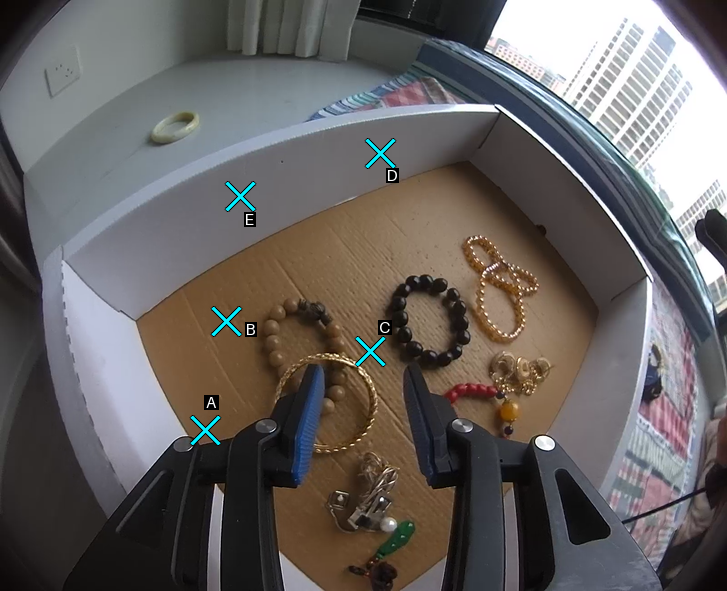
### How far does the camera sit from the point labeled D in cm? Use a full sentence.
The point labeled D sits 22.4 cm from the camera.

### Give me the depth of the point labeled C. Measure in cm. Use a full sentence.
The camera's distance to the point labeled C comes out to 20.1 cm.

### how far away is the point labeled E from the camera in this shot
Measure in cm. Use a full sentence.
The point labeled E is at a depth of 16.3 cm.

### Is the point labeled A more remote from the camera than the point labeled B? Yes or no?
No.

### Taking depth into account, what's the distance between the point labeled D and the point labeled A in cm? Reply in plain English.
Straight-line distance, the point labeled D to the point labeled A: 26.0 cm.

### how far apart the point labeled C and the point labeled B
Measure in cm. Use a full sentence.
The real-world distance between the point labeled C and the point labeled B is approximately 10.8 cm.

